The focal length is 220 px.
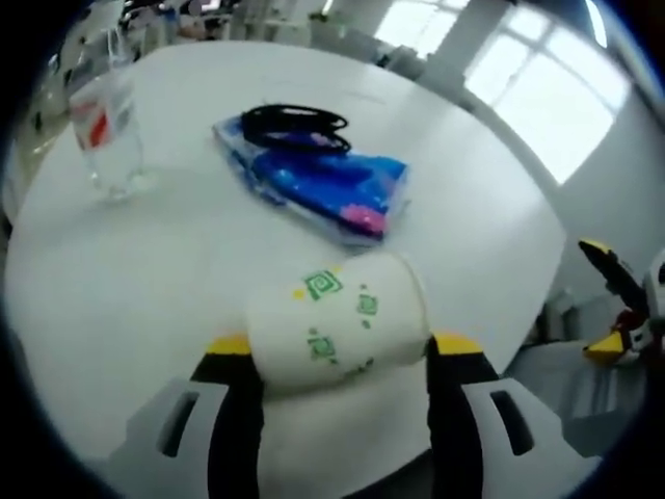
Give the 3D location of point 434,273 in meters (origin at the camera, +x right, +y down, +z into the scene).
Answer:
(0.097, 0.030, 0.213)

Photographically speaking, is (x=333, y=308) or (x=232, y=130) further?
(x=232, y=130)

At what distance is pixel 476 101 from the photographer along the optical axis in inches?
72.47

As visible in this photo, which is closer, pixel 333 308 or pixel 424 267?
pixel 333 308

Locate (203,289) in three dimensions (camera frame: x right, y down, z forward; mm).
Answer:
(-93, 30, 126)

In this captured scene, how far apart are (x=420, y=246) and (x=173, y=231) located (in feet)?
0.77

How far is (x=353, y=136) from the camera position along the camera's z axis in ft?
0.98

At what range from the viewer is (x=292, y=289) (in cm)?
9.9

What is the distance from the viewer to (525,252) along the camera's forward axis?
35.7 centimetres

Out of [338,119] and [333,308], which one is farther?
[338,119]

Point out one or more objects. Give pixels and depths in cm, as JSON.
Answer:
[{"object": "paper cup", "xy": [338, 331], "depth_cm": 8.9}, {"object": "blue packet", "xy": [317, 187], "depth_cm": 18.0}]

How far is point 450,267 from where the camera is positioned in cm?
22.8

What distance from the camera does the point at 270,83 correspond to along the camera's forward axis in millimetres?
324

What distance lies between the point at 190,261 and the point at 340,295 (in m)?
0.11

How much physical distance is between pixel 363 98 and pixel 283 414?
552 mm

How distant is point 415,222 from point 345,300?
176 millimetres

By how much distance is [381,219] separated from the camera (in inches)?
6.59

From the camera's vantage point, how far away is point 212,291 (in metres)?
0.13
